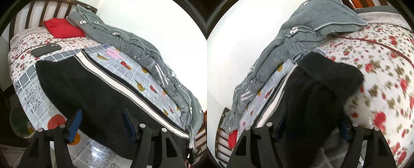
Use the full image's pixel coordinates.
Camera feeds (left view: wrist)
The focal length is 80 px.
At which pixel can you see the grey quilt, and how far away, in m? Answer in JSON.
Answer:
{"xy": [129, 42], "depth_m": 0.521}

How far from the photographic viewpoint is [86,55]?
0.28 m

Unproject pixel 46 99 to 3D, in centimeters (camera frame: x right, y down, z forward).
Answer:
(-13.6, 2.5, 15.9)

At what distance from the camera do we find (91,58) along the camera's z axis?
0.936ft

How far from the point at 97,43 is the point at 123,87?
44.5 cm

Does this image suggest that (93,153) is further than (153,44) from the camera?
No

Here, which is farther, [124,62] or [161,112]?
[124,62]

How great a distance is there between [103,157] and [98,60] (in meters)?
0.36

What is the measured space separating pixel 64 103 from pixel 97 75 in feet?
0.45

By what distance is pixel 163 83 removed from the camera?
0.46 meters

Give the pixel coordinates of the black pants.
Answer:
[82, 90]

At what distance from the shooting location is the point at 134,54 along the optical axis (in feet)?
1.71

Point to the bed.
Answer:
(23, 77)

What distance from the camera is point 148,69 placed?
0.50 m

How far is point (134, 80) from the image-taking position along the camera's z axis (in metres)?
0.37

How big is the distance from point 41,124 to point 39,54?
0.26 metres

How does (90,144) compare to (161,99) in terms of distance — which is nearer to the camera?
(90,144)

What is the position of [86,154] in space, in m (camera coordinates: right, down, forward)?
(-0.035, 0.144, 0.131)

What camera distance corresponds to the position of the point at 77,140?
0.15m

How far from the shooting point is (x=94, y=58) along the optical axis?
1.148 feet
